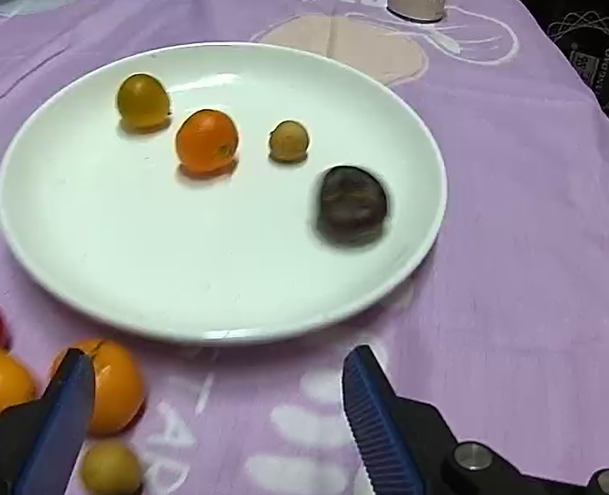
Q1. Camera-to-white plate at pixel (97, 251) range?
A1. I'd say 25.7 centimetres.

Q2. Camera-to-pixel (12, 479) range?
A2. I'd say 6.7 centimetres.

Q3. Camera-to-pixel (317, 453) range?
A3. I'd say 20.3 centimetres.

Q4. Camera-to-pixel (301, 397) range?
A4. I'd say 22.1 centimetres.

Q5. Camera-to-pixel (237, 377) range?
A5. I'd say 22.6 centimetres.

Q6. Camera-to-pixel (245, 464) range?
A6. I'd say 19.7 centimetres.

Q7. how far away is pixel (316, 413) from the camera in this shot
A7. Roughly 21.6 centimetres from the viewpoint.

